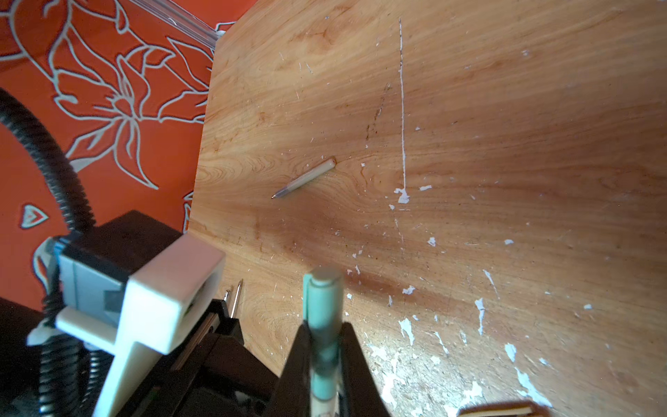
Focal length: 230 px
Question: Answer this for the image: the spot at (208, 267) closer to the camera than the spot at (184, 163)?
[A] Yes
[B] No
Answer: A

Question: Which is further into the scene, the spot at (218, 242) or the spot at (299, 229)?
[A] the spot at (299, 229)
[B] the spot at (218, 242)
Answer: B

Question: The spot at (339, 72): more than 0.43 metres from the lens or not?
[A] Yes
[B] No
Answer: B

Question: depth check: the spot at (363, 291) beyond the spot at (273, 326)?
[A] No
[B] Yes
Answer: A

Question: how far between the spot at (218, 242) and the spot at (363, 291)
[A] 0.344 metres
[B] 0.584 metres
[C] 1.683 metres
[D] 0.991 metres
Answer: A

